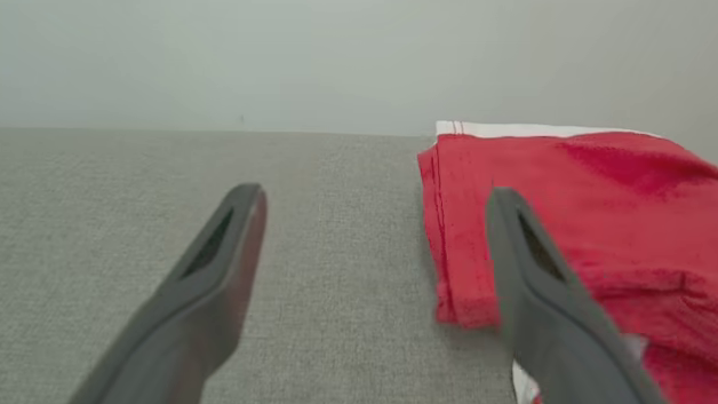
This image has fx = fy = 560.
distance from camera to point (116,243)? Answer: 31.0 cm
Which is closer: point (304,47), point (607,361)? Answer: Point (607,361)
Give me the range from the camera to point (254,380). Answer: 24.2 cm
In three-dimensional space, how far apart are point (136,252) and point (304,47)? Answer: 41.4 cm
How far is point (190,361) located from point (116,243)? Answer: 25.7 cm
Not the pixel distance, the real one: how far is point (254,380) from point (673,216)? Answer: 20.0 cm
